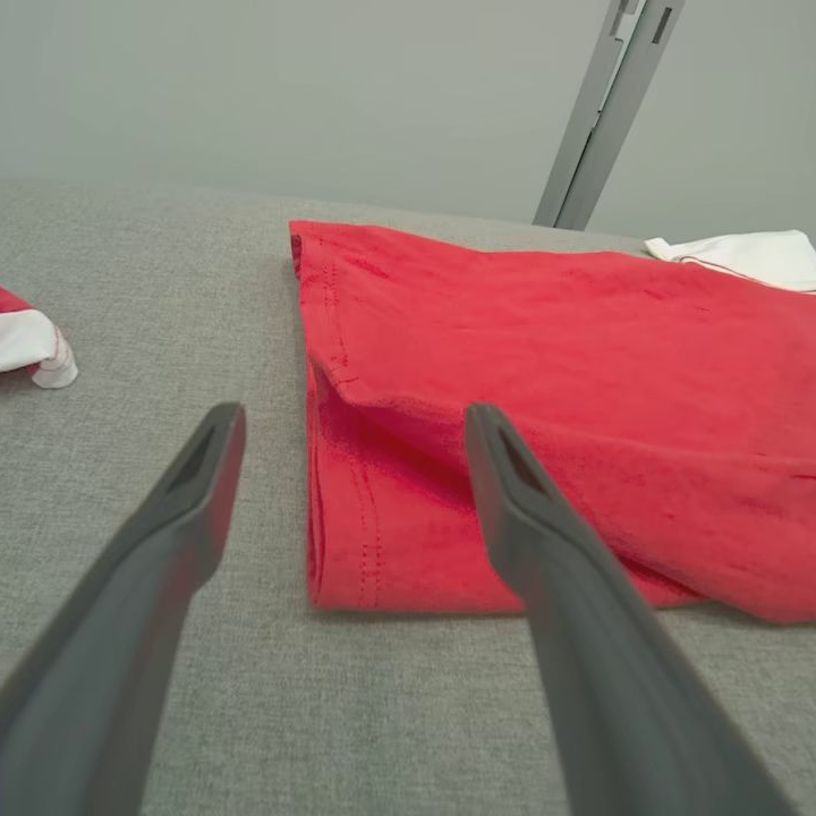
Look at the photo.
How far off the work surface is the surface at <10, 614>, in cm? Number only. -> 0.0
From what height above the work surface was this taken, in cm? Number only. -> 17.3
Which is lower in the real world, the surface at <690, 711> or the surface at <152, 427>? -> surface at <152, 427>
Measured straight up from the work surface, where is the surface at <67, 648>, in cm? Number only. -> 10.7
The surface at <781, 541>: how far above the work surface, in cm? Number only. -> 2.4
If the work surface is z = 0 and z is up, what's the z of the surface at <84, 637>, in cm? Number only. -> 10.7
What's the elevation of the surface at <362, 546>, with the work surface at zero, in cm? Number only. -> 2.3
